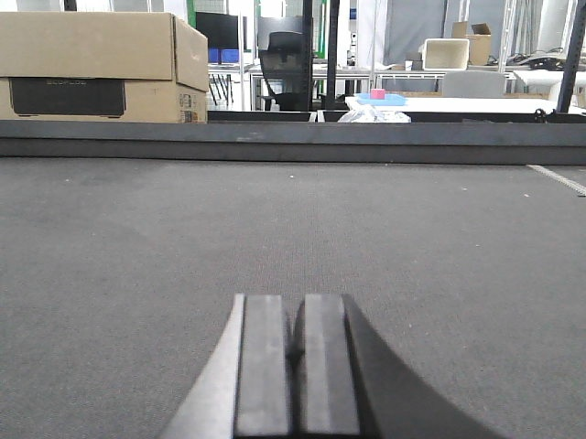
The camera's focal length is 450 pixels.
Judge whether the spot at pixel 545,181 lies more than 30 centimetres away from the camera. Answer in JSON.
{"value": true}
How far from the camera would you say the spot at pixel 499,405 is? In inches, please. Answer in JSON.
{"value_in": 12.0}
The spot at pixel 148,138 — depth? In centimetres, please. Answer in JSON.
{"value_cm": 94.2}
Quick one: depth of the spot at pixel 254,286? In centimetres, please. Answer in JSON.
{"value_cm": 45.1}
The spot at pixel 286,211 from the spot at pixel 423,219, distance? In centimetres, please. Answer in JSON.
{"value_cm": 19.3}
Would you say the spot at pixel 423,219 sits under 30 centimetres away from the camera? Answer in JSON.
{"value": false}
